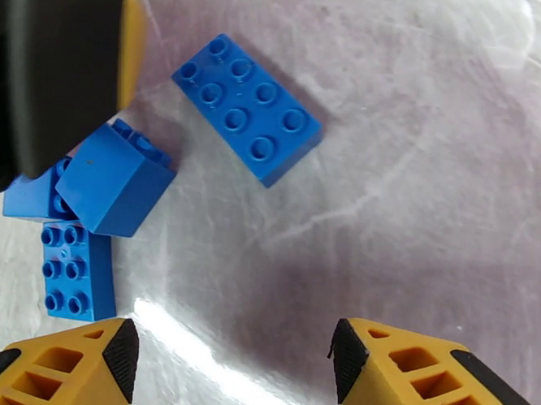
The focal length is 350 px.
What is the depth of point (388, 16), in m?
0.149
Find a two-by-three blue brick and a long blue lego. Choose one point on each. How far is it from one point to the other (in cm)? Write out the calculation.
Two-by-three blue brick: pixel (30, 200), depth: about 14.1 cm
Long blue lego: pixel (267, 127), depth: about 13.1 cm
Difference across the image: about 11.3 cm
Depth difference = 14.1 - 13.1 = 1.0 cm
Straight-line distance = sqrt(difference across the image^2 + depth difference^2) = sqrt(11.3^2 + 1.0^2) = 11.3 cm
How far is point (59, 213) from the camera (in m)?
0.142
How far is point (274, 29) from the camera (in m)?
0.163
